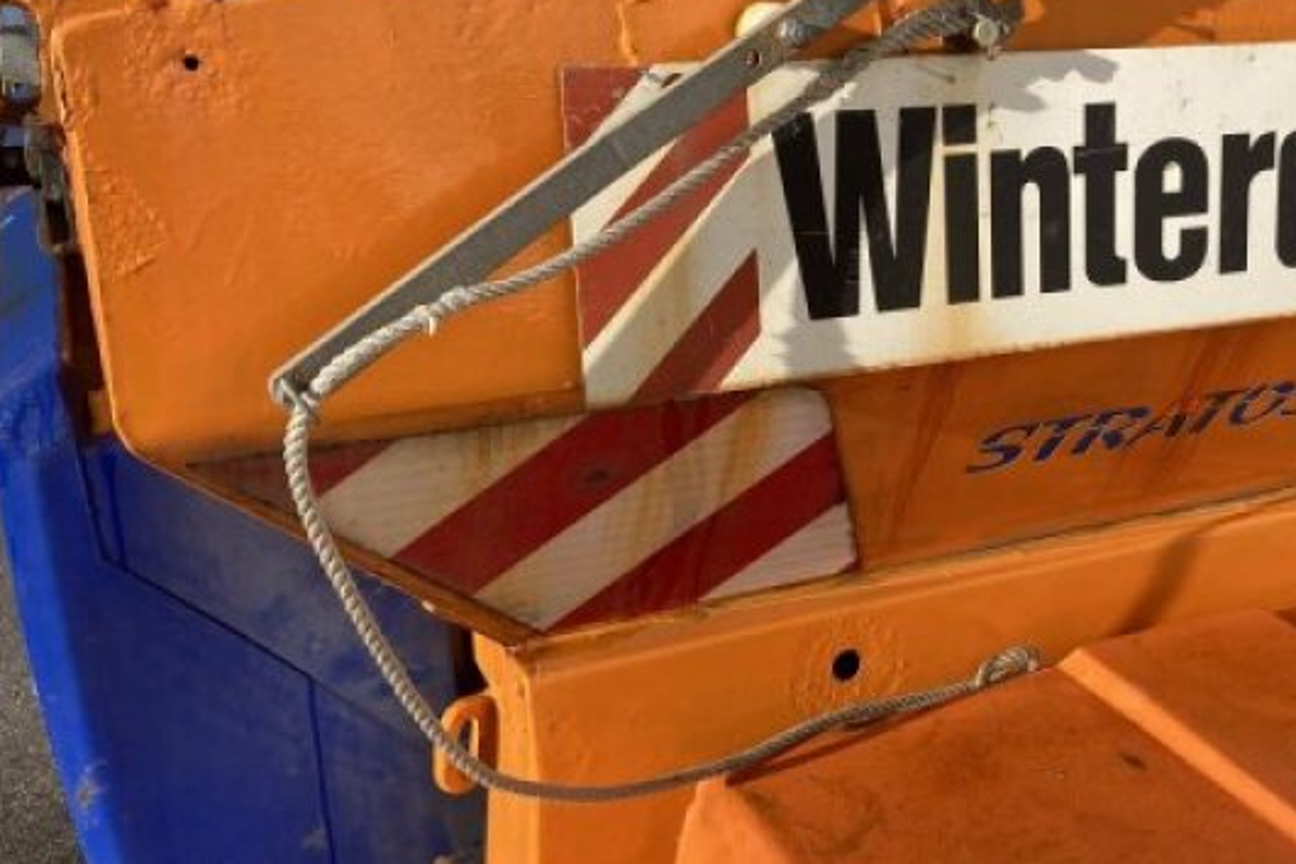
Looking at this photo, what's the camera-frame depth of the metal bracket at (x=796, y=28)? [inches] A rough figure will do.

72 inches

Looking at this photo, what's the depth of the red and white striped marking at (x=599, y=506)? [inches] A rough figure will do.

80 inches

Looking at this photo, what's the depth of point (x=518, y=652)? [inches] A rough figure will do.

82 inches

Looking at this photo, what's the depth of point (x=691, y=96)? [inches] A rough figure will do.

71 inches

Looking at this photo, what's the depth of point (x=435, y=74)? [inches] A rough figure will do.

71 inches

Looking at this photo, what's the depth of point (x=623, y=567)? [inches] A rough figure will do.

82 inches

